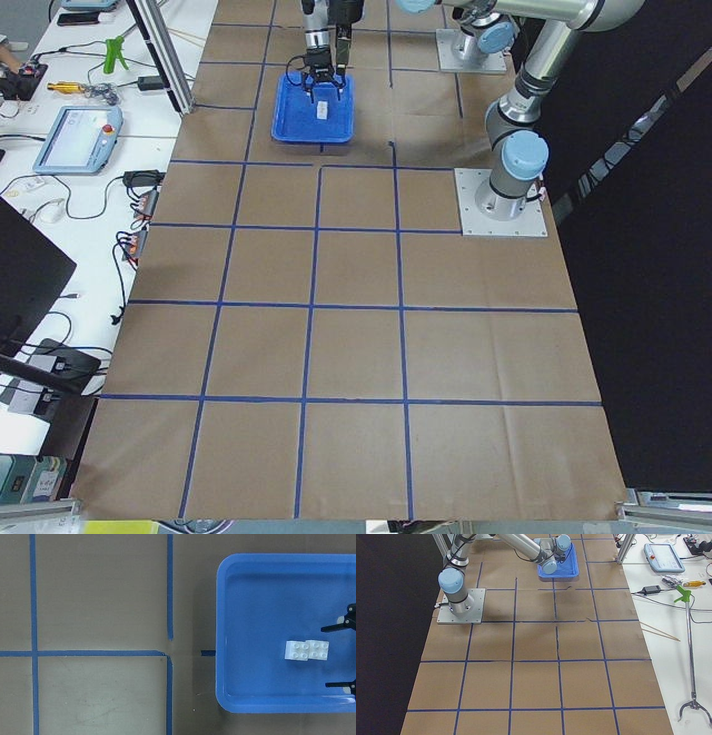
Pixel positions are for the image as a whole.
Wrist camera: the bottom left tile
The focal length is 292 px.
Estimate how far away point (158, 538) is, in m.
0.51
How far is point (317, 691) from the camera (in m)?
0.52
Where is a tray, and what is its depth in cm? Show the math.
Pixel: (255, 603)
Endpoints: (285, 554), (285, 712)
Size in the image = 712 − 554 = 158 px
Actual size ≈ 26.2 cm
Depth = focal length × actual size ÷ size in the image = 292 × 26.2 ÷ 158 = 48.4 cm
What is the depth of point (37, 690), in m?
0.52
